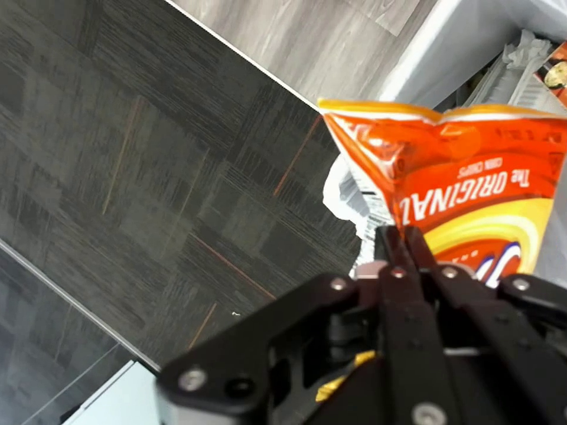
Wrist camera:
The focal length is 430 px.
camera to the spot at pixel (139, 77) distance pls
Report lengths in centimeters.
I'd estimate 159.8 cm.

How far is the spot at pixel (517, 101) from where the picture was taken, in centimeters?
About 79.2 cm from the camera.

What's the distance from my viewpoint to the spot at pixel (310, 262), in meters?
Approximately 1.589 m.

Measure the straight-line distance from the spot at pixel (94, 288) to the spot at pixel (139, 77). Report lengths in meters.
Roughly 1.122 m.

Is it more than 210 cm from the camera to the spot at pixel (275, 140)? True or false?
false

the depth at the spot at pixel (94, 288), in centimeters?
Close to 220.3 cm.

